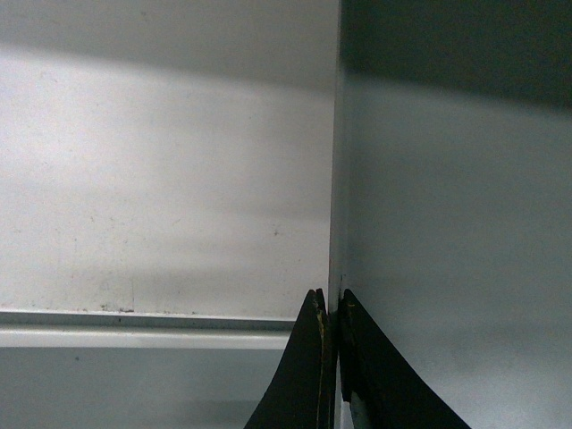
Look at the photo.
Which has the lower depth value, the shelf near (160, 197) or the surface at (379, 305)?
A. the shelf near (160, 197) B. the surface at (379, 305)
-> B. the surface at (379, 305)
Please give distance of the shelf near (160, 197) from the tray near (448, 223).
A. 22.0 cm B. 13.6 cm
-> B. 13.6 cm
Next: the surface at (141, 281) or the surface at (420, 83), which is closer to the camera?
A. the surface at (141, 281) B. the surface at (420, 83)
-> B. the surface at (420, 83)
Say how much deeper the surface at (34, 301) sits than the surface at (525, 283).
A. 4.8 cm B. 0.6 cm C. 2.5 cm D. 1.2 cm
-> A. 4.8 cm
